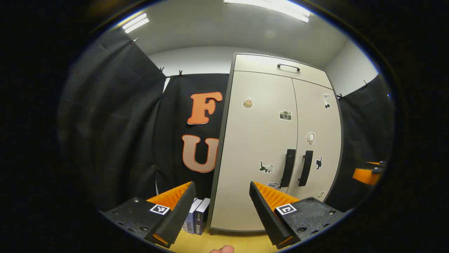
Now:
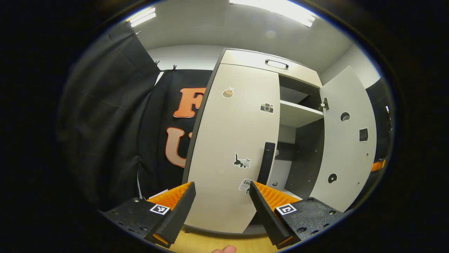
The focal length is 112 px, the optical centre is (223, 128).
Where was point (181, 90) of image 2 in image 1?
[192, 96]
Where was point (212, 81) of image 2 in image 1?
[229, 91]
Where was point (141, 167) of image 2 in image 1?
[159, 176]
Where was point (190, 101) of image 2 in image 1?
[202, 107]
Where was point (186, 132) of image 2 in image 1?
[202, 138]
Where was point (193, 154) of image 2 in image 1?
[221, 163]
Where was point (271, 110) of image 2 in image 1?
[289, 117]
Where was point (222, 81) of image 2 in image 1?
[240, 90]
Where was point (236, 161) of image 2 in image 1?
[261, 168]
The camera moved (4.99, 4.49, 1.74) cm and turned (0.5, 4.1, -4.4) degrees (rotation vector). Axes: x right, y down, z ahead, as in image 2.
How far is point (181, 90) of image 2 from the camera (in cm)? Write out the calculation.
In image 1: (192, 96)
Lens distortion: too large to triangulate
Estimated depth ≈ 89.2 cm
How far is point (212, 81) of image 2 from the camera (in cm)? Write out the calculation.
In image 1: (229, 91)
Lens distortion: too large to triangulate
Estimated depth ≈ 39.1 cm
